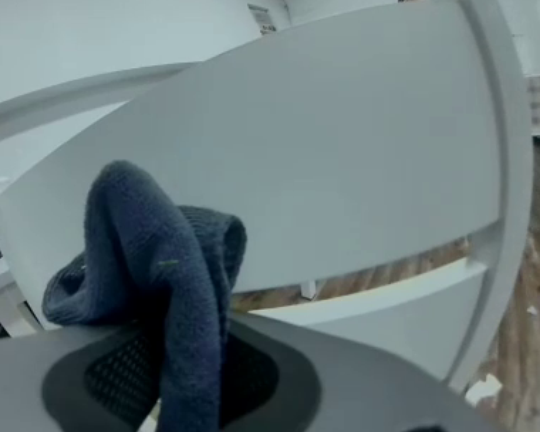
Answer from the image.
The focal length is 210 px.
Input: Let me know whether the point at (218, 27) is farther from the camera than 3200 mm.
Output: nope
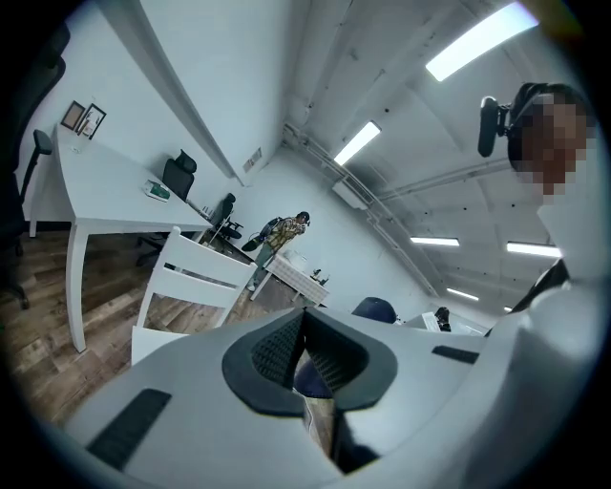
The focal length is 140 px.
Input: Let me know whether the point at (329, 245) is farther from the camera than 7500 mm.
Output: nope
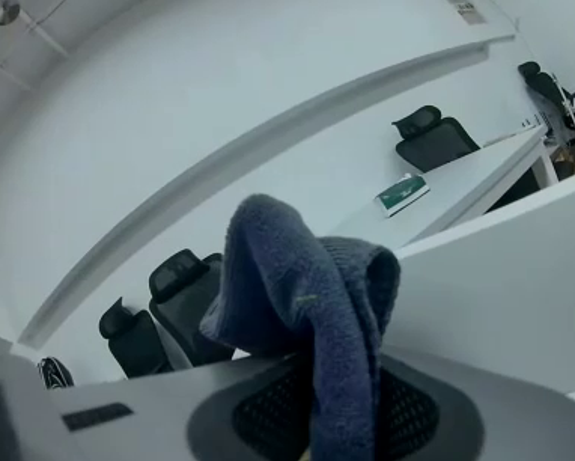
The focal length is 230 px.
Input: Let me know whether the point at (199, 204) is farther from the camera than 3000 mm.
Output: nope
